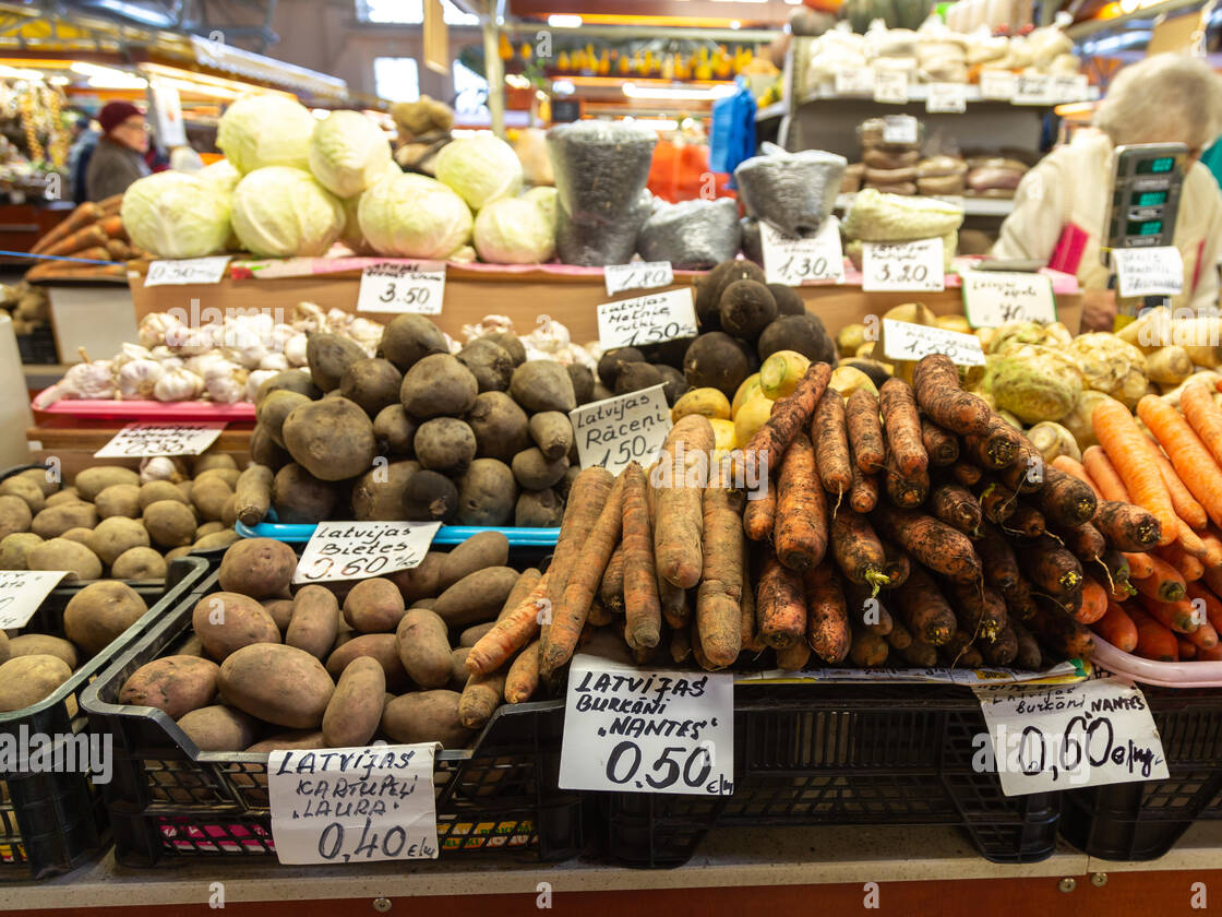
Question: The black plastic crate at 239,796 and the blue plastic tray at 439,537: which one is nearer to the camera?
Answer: The black plastic crate.

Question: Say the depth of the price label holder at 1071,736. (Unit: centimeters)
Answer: 89.8 cm.

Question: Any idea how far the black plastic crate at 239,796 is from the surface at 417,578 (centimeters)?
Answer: 31.5 cm.

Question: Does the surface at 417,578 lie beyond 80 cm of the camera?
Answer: Yes.

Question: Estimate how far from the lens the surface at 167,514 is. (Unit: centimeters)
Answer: 126.2 cm.

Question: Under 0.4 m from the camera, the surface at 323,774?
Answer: No.

